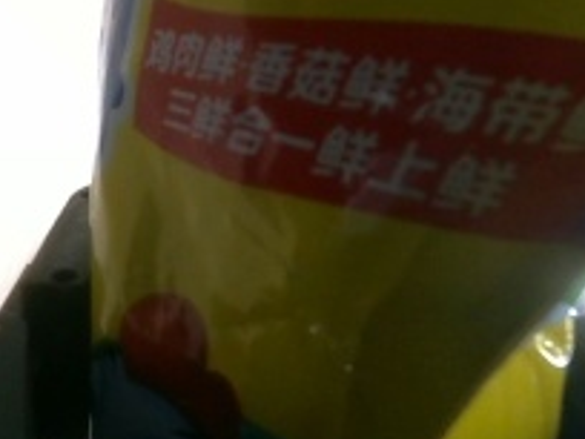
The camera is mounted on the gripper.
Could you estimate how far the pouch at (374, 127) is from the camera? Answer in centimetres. 5.2 centimetres
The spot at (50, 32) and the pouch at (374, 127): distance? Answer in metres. 0.287 metres
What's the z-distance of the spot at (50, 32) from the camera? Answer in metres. 0.295 metres
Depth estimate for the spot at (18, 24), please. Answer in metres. 0.268 metres
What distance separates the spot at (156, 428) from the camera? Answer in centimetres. 6.6 centimetres
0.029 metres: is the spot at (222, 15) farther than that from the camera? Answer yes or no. yes
